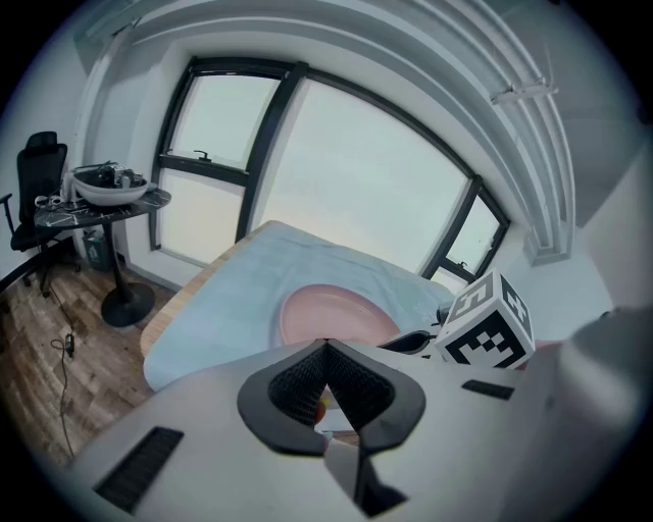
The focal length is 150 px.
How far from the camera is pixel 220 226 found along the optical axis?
985 mm

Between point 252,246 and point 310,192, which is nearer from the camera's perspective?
point 252,246

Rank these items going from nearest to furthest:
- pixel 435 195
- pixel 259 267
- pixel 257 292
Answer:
1. pixel 257 292
2. pixel 259 267
3. pixel 435 195

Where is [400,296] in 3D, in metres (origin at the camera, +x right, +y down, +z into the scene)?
(0.278, 0.126, 0.537)

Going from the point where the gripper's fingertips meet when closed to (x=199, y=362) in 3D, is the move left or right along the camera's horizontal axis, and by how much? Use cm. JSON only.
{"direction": "left", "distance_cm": 16.0}

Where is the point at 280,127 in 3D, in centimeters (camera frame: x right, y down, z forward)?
(-28.7, -83.9, 75.4)

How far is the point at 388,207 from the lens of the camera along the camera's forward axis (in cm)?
108.4

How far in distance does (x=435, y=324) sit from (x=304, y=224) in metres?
1.022

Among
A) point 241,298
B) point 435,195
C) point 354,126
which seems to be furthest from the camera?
point 435,195

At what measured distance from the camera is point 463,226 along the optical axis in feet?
3.891

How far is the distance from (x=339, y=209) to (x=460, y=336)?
106.3cm

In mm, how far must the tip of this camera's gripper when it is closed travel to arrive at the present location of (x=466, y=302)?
127

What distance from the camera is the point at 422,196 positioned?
106.1 centimetres

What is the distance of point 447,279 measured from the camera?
1.438 m

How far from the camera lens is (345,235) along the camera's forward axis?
3.773ft

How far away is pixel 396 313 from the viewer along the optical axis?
1.363 ft

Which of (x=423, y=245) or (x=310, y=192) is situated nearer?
(x=310, y=192)

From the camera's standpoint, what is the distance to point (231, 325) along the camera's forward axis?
0.200m

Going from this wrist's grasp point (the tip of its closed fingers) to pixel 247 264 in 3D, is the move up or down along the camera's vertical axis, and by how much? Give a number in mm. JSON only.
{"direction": "up", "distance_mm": 48}

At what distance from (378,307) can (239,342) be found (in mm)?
295

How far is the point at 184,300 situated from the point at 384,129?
1.339 m

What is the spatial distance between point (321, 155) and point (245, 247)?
84.4cm

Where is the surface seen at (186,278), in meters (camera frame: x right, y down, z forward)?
(-1.280, 0.149, 1.119)

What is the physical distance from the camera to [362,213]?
3.569 feet

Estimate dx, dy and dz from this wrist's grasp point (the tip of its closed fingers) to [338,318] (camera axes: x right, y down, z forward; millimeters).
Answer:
(17, 64, 201)

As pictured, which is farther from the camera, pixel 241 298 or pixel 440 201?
pixel 440 201

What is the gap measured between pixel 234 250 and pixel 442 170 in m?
1.523
